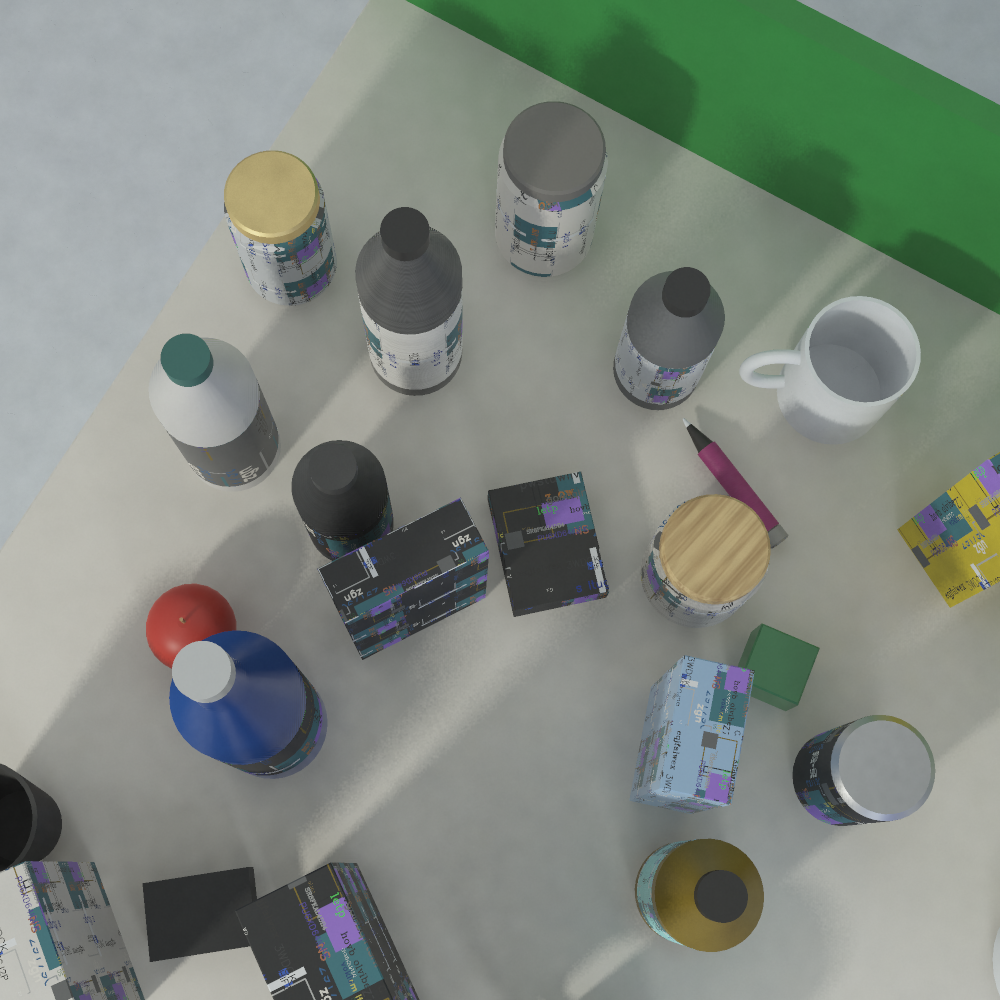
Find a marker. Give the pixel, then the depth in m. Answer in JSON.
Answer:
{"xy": [734, 482], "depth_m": 1.095}

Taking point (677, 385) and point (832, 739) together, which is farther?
point (677, 385)

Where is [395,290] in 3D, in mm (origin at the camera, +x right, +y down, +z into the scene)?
(-66, -132, 951)

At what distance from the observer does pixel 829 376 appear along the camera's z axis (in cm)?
112.8

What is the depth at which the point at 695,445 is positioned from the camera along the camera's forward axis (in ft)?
3.634

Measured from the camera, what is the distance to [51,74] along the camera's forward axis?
7.069 ft

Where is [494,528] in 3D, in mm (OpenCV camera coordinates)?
(-4, 21, 1092)

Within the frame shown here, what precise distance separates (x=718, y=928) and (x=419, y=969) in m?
0.229

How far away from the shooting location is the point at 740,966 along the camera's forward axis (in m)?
1.030

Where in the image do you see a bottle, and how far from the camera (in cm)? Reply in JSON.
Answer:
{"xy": [215, 412], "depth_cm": 95.1}

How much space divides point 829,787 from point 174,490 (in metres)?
0.505

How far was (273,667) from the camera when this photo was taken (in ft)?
2.831

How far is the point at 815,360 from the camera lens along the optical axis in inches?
44.52

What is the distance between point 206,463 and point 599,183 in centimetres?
32.9

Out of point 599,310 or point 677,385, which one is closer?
point 677,385

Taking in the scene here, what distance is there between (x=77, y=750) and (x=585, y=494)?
1.311 feet

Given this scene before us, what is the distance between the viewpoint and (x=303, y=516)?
984 millimetres

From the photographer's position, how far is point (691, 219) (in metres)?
1.160

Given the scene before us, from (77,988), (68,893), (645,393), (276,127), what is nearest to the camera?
(77,988)
